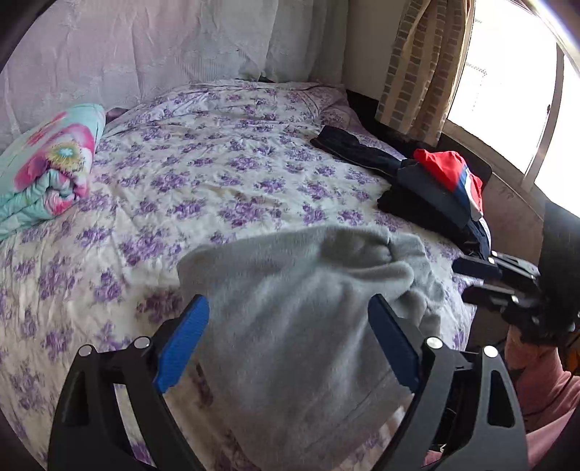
**bed visible?**
Yep.

**Identify whichever of the point at (139, 267) and the point at (214, 109) lies farther from the camera.**
point at (214, 109)

**What is the distance between the camera and the point at (315, 104), in cm? Leave out the unit.**
74.8

